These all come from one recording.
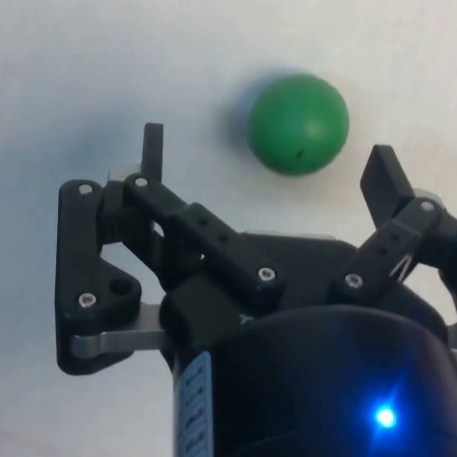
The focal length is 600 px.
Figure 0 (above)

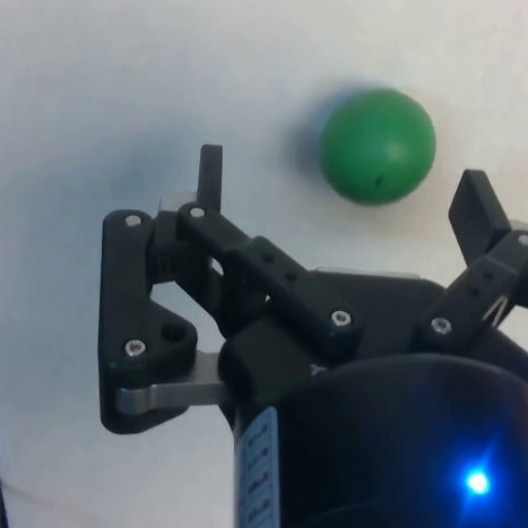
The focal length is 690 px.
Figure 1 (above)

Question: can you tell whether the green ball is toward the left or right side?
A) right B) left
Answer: A)

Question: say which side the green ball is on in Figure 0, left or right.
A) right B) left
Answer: A)

